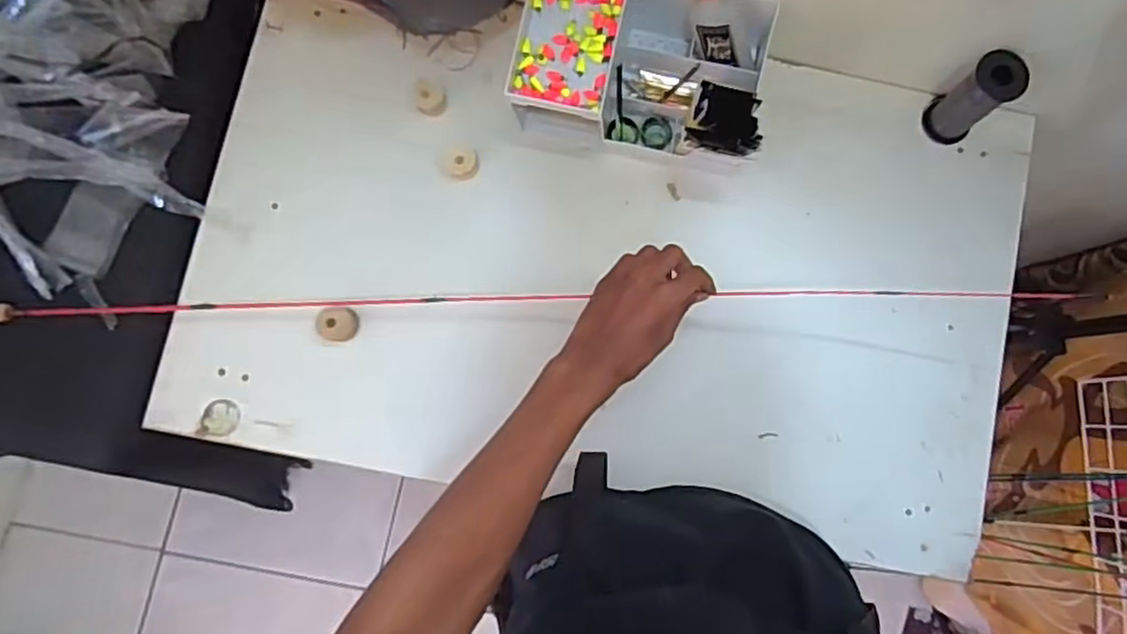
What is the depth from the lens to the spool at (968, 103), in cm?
68.2
